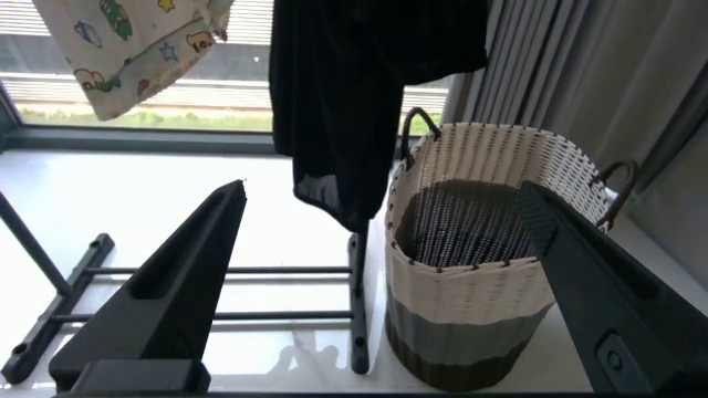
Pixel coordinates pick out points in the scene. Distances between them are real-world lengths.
the spot at (113, 284) to the spot at (326, 224) dist ... 0.66 meters
camera-to-spot at (268, 158) distance ... 1.55 meters
the spot at (113, 284) camera depth ... 1.01 meters
camera range to the spot at (326, 224) ... 1.25 meters
